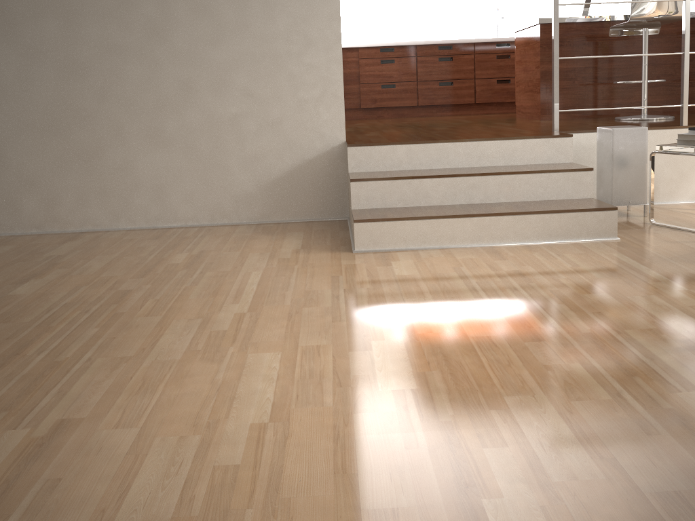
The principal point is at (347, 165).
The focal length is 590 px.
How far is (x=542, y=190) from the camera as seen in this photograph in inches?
116

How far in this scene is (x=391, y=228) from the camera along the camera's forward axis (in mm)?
2680

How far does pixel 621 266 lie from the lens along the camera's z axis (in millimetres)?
2316

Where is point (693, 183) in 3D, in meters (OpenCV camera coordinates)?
(2.02, 0.11, 3.47)

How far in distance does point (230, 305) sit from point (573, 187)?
5.91ft

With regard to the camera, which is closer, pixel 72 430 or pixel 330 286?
pixel 72 430

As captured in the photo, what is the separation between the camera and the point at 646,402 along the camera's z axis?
132 cm

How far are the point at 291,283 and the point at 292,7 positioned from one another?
1671 mm

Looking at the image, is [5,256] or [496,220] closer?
[496,220]

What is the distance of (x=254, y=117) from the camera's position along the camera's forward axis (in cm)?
335

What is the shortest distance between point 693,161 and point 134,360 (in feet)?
10.6

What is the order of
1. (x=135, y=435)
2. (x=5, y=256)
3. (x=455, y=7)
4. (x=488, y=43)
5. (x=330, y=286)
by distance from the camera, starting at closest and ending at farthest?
(x=135, y=435)
(x=330, y=286)
(x=5, y=256)
(x=488, y=43)
(x=455, y=7)

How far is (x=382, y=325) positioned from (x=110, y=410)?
79 cm

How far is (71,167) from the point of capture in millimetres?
3348

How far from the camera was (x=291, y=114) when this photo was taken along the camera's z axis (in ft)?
11.0

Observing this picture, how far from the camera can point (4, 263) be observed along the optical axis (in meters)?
2.75

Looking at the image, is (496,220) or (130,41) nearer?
(496,220)

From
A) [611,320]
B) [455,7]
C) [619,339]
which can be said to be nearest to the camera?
[619,339]

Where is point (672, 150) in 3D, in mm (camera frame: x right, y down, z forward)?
(1558, -73, 2851)

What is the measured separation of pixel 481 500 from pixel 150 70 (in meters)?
2.86

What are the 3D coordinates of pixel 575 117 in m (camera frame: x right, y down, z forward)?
(1.81, -0.38, 4.70)

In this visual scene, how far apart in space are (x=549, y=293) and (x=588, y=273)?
0.96 ft

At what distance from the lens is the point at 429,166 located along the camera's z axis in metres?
3.16
